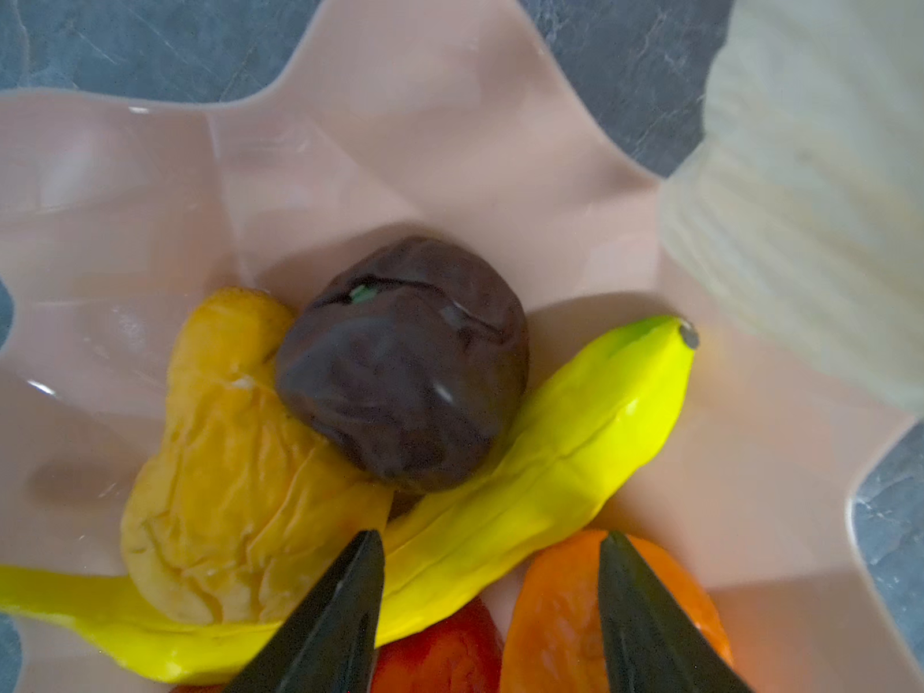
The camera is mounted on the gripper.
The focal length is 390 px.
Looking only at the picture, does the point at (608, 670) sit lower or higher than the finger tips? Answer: lower
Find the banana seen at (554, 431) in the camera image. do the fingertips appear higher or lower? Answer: lower
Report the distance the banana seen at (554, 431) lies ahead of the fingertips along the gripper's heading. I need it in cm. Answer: 2.2 cm
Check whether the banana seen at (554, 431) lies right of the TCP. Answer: yes
